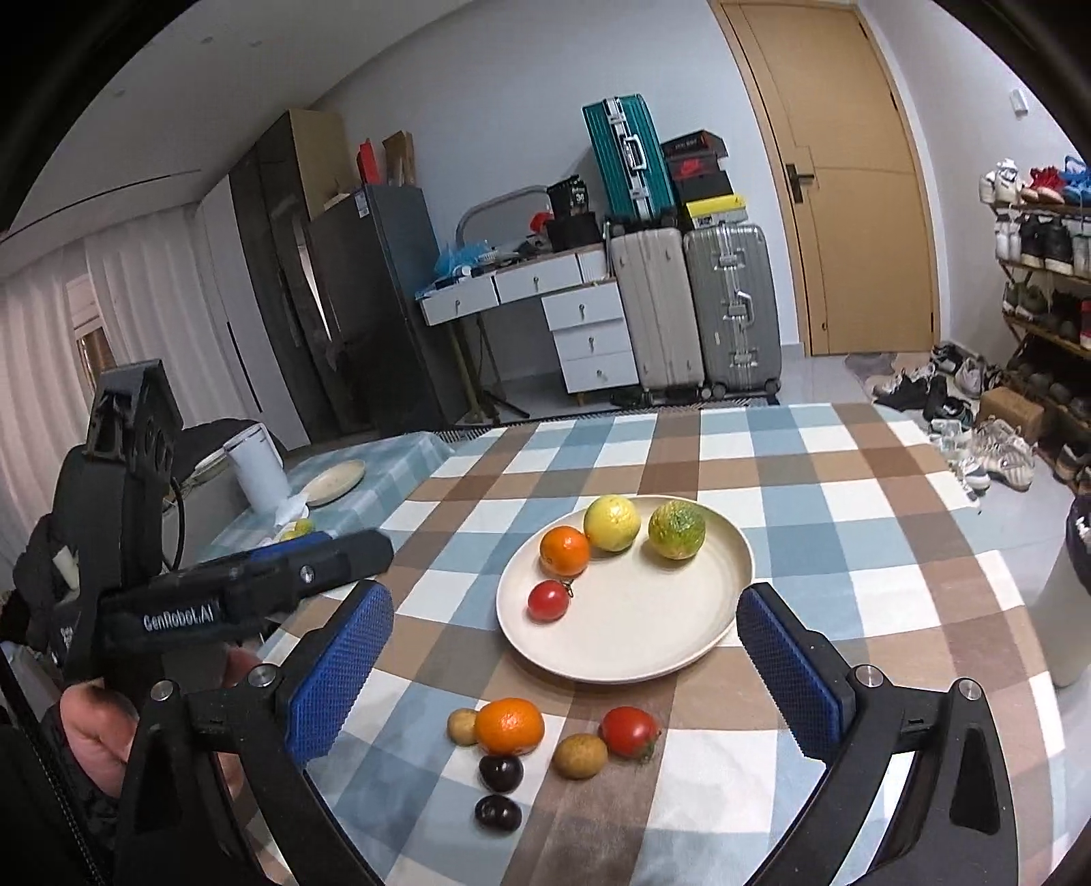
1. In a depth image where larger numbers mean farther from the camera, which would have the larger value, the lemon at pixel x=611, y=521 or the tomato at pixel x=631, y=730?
the lemon
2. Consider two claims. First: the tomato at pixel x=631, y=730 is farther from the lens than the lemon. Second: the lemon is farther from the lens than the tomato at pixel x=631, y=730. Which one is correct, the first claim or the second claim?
the second claim
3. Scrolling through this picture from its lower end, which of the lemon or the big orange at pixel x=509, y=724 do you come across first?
the big orange
